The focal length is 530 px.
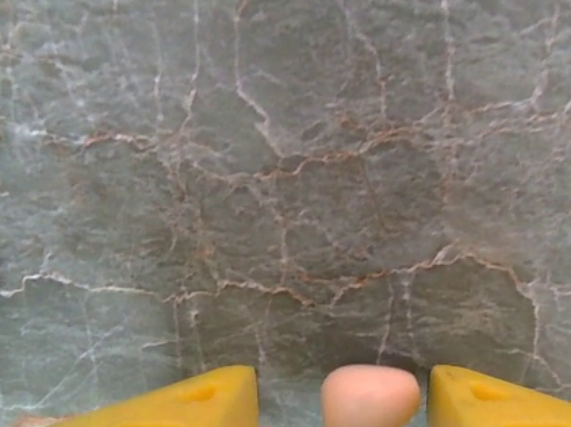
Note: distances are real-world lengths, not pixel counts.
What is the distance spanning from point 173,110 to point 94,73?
0.52 inches

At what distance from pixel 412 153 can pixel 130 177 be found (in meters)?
0.045

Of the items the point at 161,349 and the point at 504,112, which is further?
the point at 161,349

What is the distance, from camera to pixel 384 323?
9.0 cm

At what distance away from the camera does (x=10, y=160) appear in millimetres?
91

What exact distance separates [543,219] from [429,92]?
2.7 cm

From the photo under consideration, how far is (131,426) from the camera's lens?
0.074m

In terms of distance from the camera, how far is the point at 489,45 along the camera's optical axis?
0.072m

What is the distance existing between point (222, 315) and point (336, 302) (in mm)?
20

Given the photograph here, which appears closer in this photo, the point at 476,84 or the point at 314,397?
the point at 476,84

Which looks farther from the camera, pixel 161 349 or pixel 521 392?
pixel 161 349

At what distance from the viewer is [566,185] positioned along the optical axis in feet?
0.253

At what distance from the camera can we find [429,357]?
0.090 metres

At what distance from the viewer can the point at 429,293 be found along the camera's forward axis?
8.7 centimetres

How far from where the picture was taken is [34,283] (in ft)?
0.321

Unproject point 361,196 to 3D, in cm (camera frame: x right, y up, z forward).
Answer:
(1.2, 0.3, 8.3)

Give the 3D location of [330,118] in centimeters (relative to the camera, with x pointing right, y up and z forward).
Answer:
(0.7, 1.4, 8.0)

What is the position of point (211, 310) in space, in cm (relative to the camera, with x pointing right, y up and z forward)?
(-1.3, -1.7, 9.4)

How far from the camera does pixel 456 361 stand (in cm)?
9.0

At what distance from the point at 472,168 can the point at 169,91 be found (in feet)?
0.157
